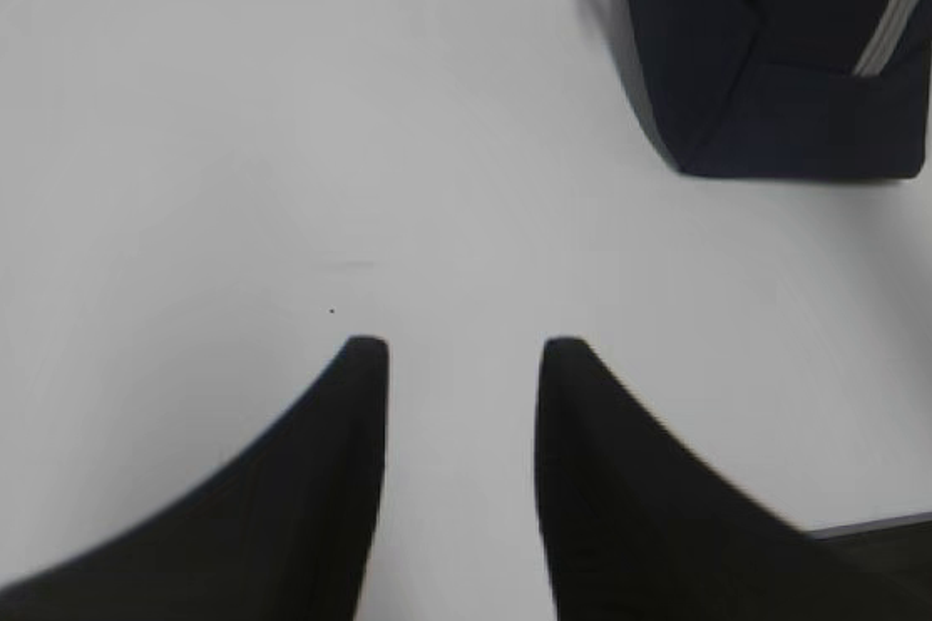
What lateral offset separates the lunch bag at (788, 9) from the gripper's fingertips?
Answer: right by 15.7 cm
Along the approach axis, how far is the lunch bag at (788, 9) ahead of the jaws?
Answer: 30.5 cm
